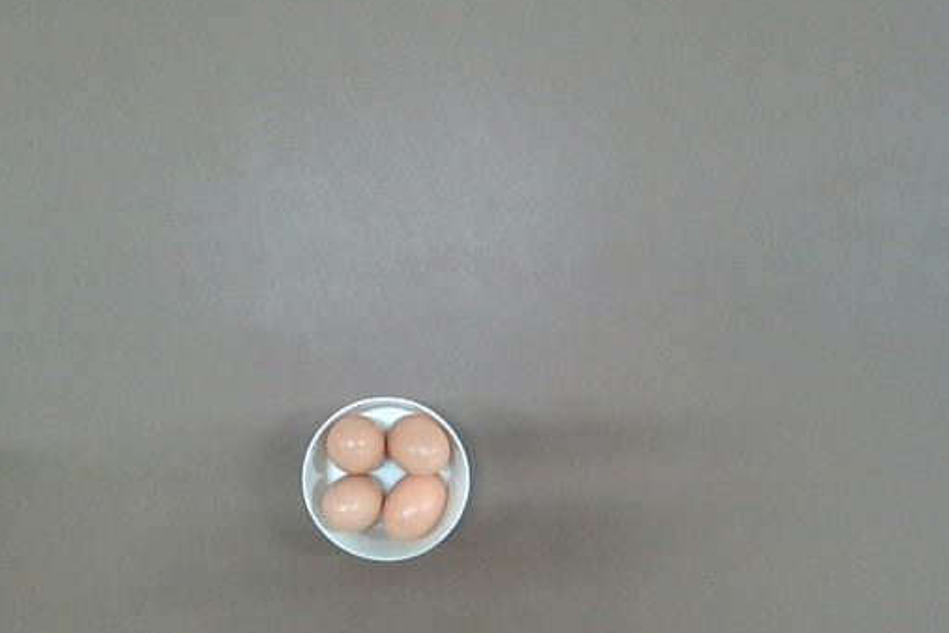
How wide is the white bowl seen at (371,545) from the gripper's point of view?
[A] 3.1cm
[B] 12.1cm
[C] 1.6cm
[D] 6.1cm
B
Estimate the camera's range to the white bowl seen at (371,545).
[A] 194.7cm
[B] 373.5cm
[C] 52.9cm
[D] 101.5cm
C
